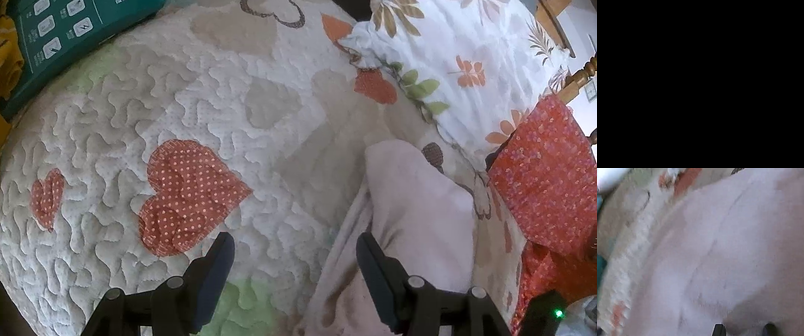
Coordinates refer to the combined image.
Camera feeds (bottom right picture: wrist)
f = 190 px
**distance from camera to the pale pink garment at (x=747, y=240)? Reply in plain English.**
From the viewpoint of this photo, the pale pink garment at (x=747, y=240) is 13.7cm away.

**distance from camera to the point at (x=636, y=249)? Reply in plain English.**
From the viewpoint of this photo, the point at (x=636, y=249) is 40.2cm away.

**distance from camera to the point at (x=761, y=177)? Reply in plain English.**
From the viewpoint of this photo, the point at (x=761, y=177) is 15.9cm away.

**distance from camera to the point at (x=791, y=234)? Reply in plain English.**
From the viewpoint of this photo, the point at (x=791, y=234) is 11.7cm away.

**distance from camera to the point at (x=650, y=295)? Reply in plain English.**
From the viewpoint of this photo, the point at (x=650, y=295) is 20.2cm away.

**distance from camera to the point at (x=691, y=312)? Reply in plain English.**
From the viewpoint of this photo, the point at (x=691, y=312) is 15.2cm away.

